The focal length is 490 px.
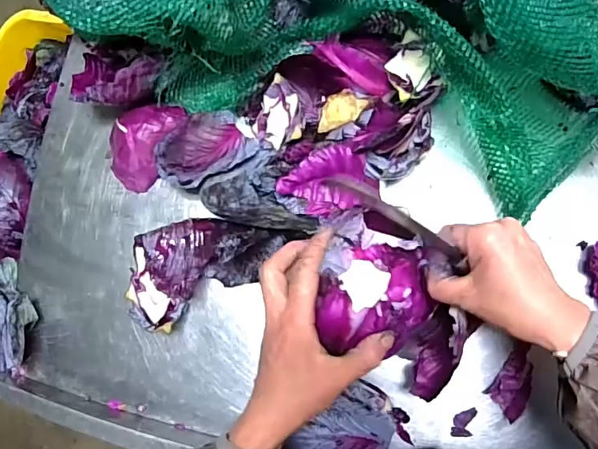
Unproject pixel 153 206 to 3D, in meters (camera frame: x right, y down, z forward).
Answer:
(-0.142, -0.019, 0.466)

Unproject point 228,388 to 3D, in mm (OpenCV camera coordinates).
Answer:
(-67, 154, 441)

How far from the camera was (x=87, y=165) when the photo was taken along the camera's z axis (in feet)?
1.58

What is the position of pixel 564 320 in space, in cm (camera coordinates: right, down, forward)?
(17.0, 5.9, 27.6)

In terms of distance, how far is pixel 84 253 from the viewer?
0.47 meters

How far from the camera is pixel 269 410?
0.32 metres

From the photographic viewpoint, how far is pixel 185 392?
445 millimetres

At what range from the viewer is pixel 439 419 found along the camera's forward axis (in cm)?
40.7

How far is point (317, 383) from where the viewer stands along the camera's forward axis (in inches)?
12.70

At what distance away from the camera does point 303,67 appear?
16.84 inches

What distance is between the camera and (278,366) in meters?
0.33

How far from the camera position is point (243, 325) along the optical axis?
1.466ft
